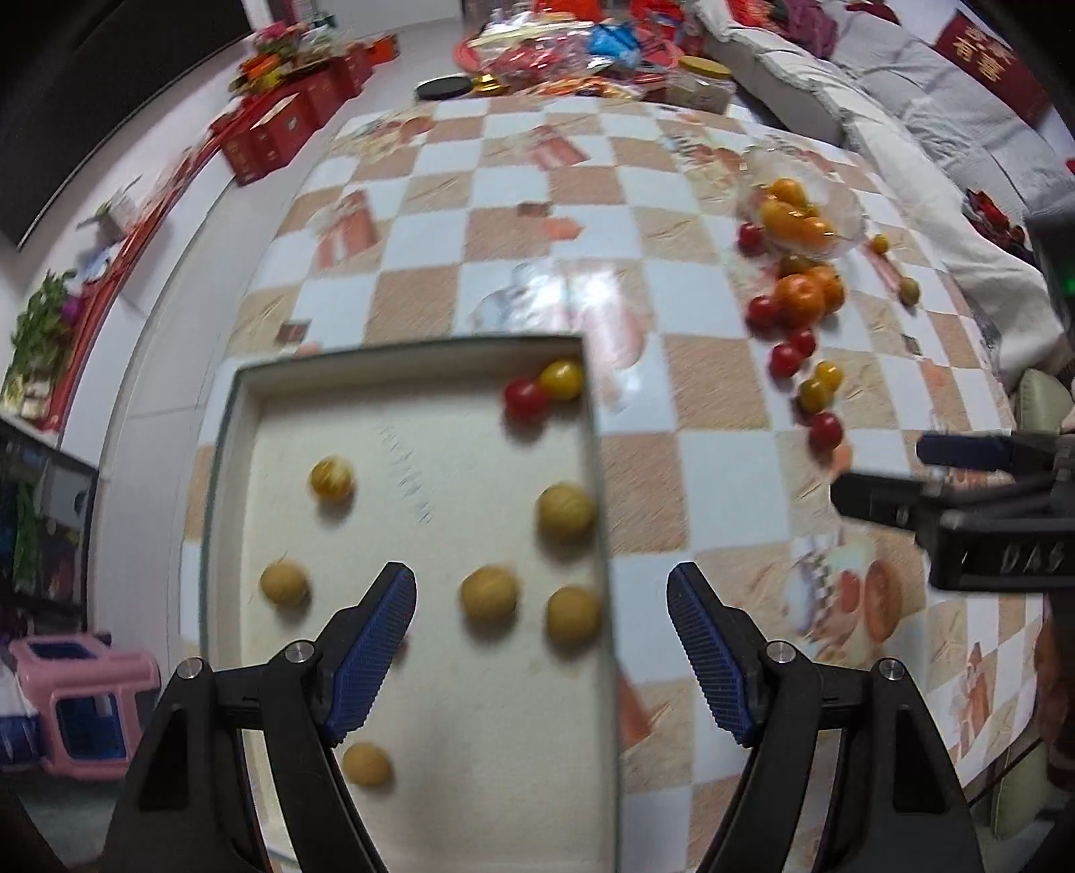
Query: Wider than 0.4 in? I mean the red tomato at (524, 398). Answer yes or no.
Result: yes
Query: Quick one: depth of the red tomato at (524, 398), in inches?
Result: 8.1 in
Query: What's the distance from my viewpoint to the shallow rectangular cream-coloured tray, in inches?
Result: 6.6 in
